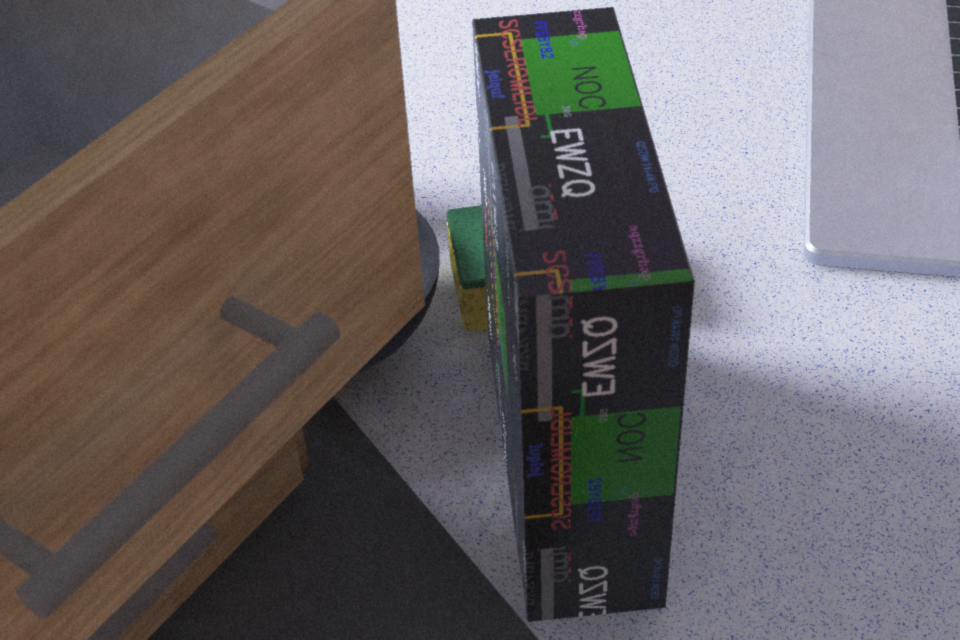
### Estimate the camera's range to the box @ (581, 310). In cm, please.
51.0 cm from the camera.

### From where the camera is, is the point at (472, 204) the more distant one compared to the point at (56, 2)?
yes

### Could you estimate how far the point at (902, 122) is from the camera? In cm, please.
87.3 cm, roughly.

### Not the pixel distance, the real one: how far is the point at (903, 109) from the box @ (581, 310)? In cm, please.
45.2 cm

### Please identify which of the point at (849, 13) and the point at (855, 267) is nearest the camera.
the point at (855, 267)

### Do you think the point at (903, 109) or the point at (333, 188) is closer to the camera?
The point at (333, 188) is closest.

